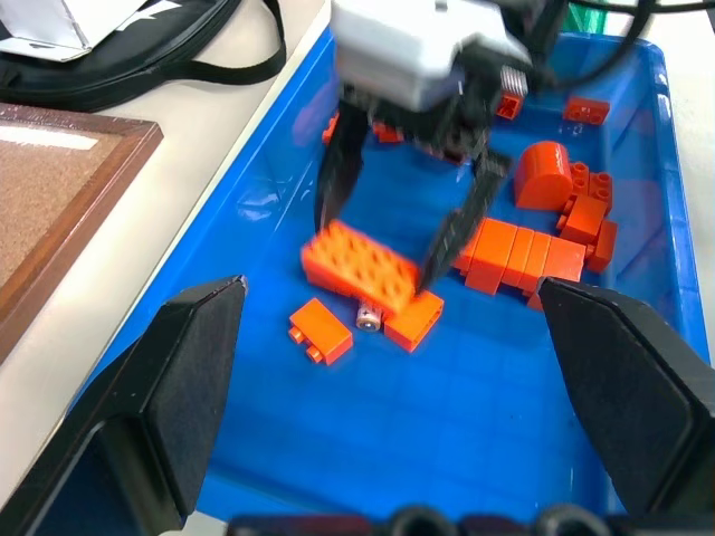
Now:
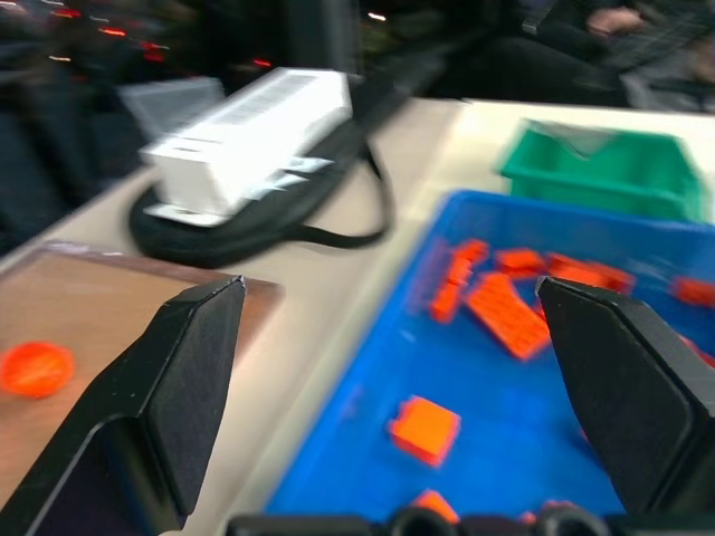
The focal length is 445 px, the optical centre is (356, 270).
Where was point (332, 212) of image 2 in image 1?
[217, 43]
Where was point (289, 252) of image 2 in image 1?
[169, 91]
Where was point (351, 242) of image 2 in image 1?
[241, 78]
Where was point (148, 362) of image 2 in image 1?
on the gripper
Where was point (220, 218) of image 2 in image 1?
[76, 51]
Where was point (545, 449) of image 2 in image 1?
hidden
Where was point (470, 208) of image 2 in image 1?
hidden
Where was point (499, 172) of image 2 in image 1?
out of view
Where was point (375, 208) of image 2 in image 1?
[267, 39]
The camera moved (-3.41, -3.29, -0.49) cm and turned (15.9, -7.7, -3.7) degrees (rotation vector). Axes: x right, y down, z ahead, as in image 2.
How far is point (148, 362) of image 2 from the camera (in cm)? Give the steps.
Same point in image 1: it moves with the camera, so can't triangulate
Estimated depth ≈ 6.5 cm
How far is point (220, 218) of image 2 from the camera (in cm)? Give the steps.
Same point in image 1: (76, 51)
Lens distortion: small
Without the rotation = (76, 51) rotated by (-15.9, 7.7, 3.7) degrees = (182, 185)
Shift in x = 182 - 220 = -38 px
Pixels from centre = 182 - 356 = -174 px
Depth = (focal length · move right - pixels from centre · move ahead) / shift = (445 · (-3.41) - (-174) · (-0.49)) / (-38) = (-1517.45 - 85.26) / (-38) = -1602.71 / (-38) = 42.2 cm
